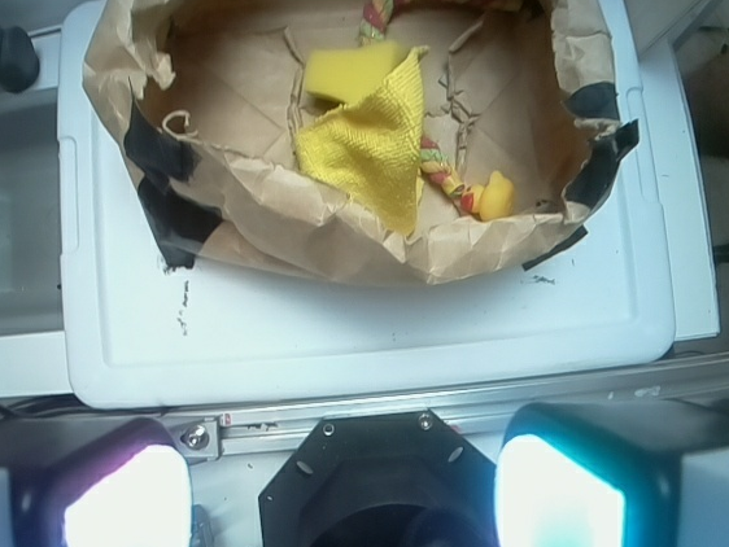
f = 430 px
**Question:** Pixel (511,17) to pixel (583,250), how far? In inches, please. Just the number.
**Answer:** 6.6

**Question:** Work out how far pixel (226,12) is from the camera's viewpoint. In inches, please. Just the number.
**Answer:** 11.2

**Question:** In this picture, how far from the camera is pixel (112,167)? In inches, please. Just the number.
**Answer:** 11.0

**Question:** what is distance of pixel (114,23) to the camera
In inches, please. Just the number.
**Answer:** 7.0

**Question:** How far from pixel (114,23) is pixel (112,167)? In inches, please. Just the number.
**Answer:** 4.9

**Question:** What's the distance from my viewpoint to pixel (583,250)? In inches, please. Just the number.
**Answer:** 11.7

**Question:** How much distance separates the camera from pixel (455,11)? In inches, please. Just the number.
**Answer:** 11.9

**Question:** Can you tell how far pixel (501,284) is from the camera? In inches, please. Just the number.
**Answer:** 11.4

